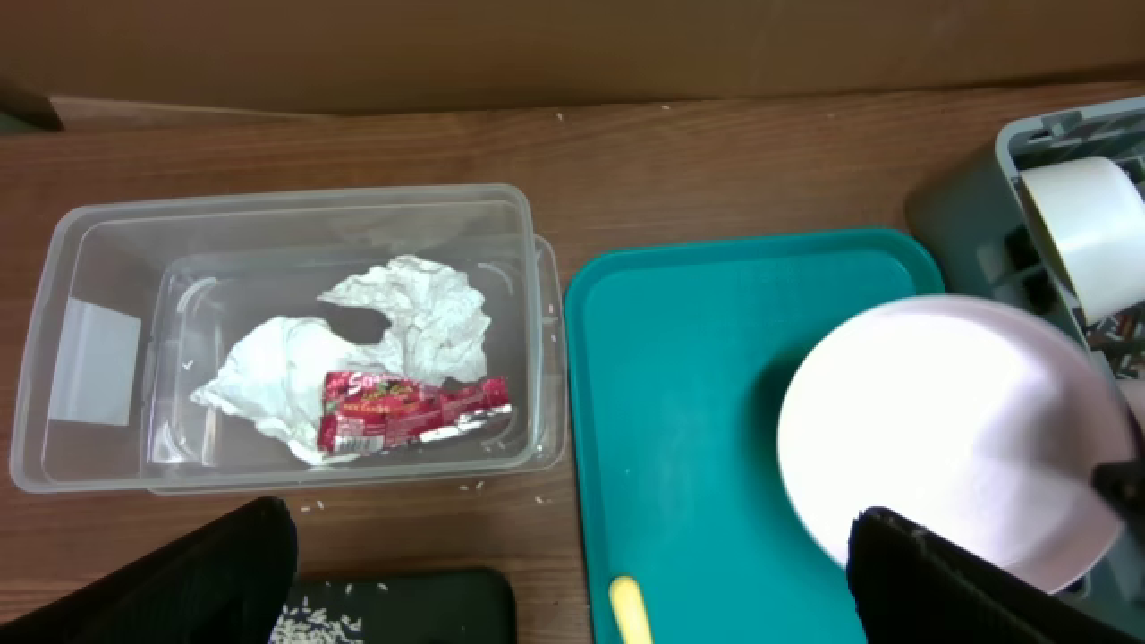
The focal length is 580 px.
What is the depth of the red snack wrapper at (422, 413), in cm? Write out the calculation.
Real span ≈ 13.2 cm
Edge pixels: (324, 413), (510, 413)
Span in pixels = 510 - 324 = 186 px
Depth = focal length * real span / span in pixels = 580 * 13.2 / 186 = 41.2 cm
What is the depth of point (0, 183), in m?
0.50
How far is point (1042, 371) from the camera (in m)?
0.37
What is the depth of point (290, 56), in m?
0.45
